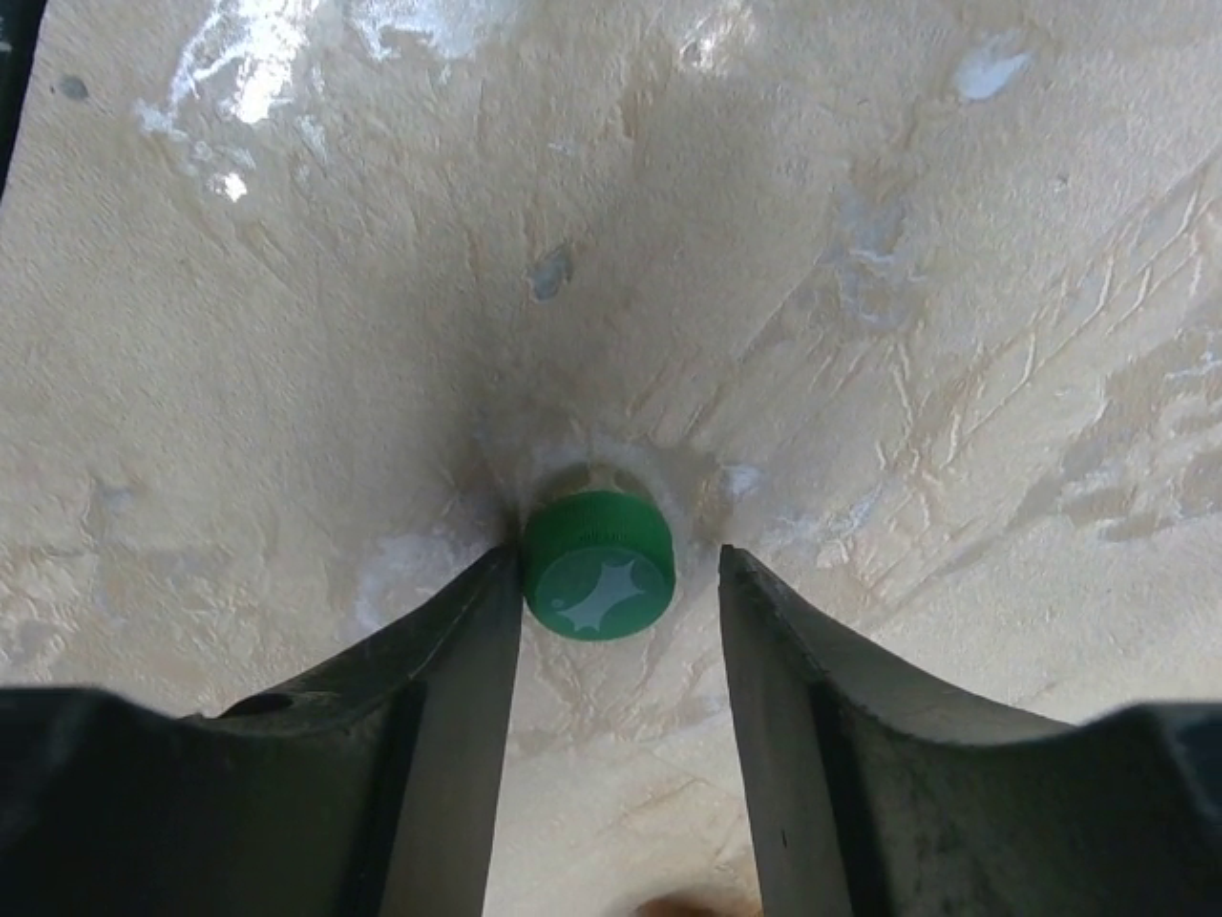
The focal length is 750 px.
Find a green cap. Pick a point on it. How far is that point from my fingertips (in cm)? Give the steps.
Where the fingertips would meet: pixel (619, 560), depth ≈ 14.9 cm
Green cap: pixel (596, 545), depth ≈ 12.9 cm
Ahead = object depth - fingertip depth = 12.9 - 14.9 = -2.0 cm
Right of the fingertips ≈ -0.4 cm
Down from the fingertips ≈ -0.5 cm
Total distance = √(ahead² + right² + down²) = √((-2.0)² + (-0.4)² + (-0.5)²) = 2.1 cm
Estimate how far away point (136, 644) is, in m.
0.156
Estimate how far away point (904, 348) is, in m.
0.130
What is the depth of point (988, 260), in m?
0.122
